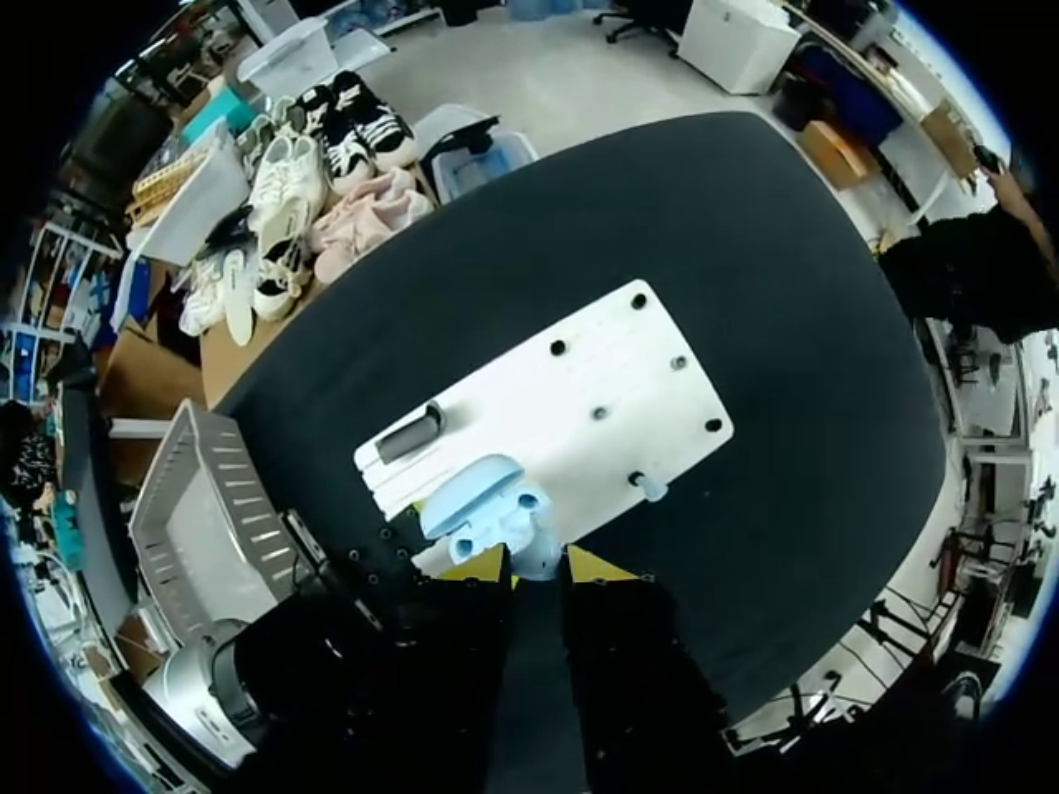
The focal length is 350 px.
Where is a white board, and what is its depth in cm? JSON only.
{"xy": [531, 404], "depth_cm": 27.5}
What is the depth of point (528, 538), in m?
0.118
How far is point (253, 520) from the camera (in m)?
0.249
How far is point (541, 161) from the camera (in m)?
0.296
